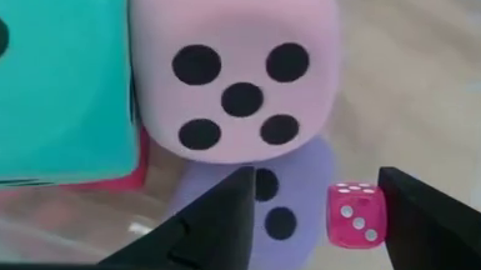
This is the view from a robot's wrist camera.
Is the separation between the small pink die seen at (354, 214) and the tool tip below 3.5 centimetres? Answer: Yes.
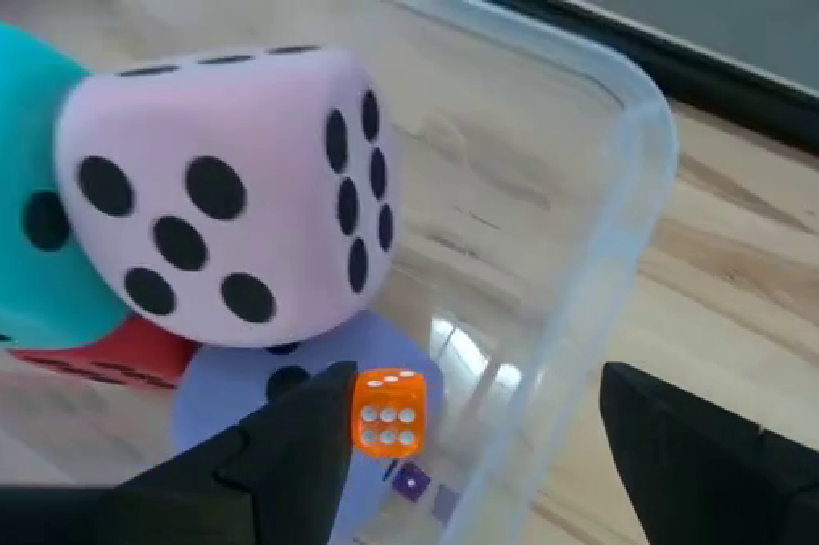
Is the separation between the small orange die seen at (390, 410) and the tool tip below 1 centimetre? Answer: No.
